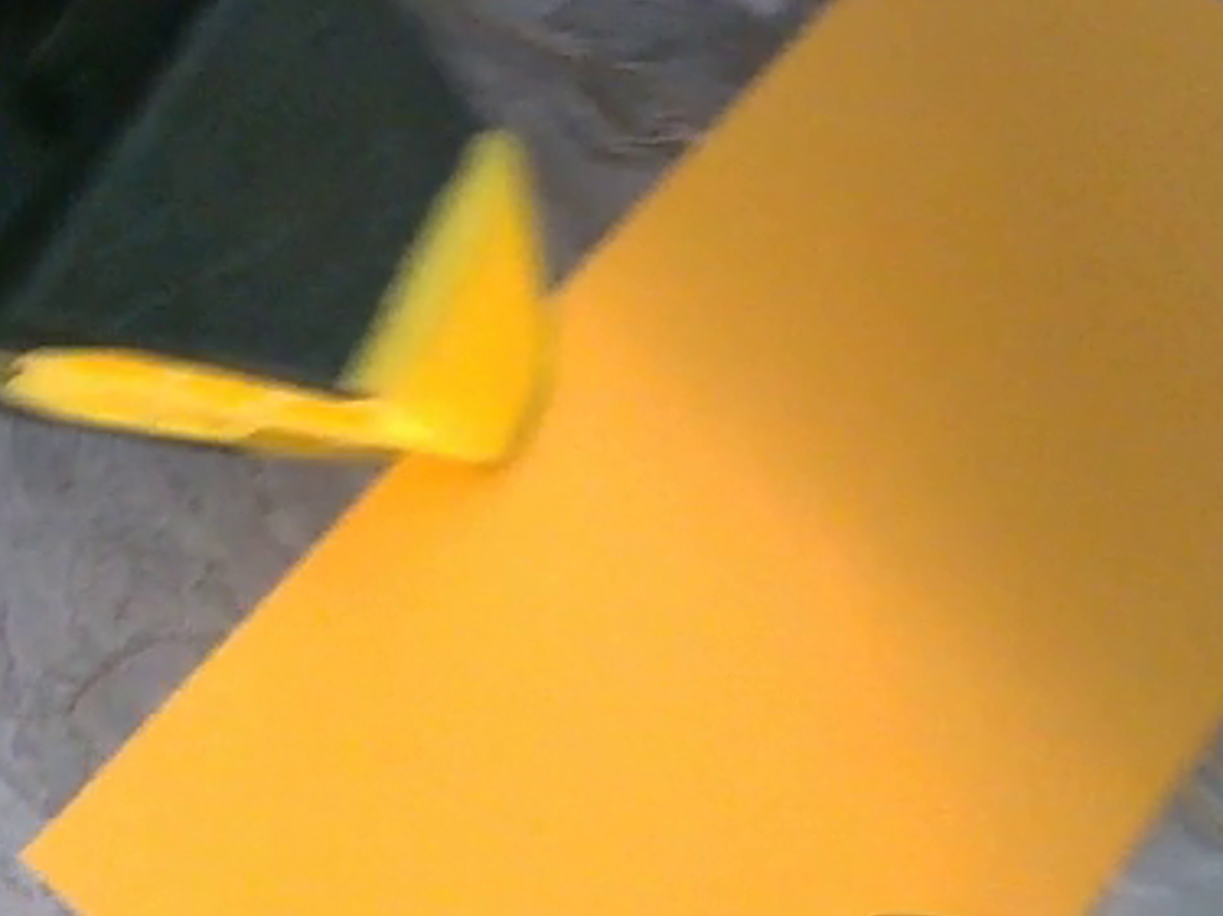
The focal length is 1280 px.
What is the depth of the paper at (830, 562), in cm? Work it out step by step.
Real size ≈ 9.6 cm
Edge pixels: (555, 316), (1136, 836)
Size in the image = sqrt((1136 - 555)^2 + (836 - 316)^2) = 780 px
Distance from the camera = focal length * real size / size in the image = 1280 * 9.6 / 780 = 15.8 cm
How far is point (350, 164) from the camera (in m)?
0.13
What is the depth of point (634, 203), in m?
0.20
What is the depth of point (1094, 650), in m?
0.16
